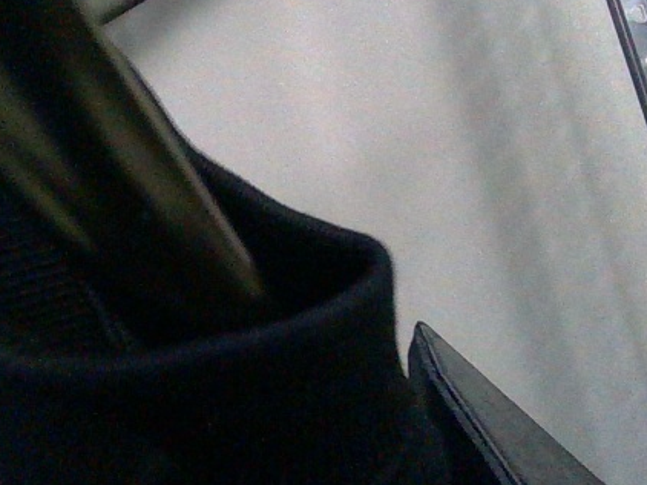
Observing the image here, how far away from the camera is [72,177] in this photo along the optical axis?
2.76 inches

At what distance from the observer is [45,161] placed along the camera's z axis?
68 millimetres

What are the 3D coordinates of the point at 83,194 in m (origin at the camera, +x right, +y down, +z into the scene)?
(-0.029, -0.006, 0.071)

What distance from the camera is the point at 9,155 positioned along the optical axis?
68 mm

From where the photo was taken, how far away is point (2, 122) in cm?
6.5

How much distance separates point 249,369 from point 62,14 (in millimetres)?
44

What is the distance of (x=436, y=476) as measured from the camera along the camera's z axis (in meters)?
0.08

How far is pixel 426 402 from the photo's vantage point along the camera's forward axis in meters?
0.09

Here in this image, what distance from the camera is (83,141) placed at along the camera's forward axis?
69 millimetres

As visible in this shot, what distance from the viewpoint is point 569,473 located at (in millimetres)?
72

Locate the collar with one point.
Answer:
(308, 344)

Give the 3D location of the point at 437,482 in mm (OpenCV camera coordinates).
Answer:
(14, 29, 77)

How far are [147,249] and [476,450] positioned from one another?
4.8cm
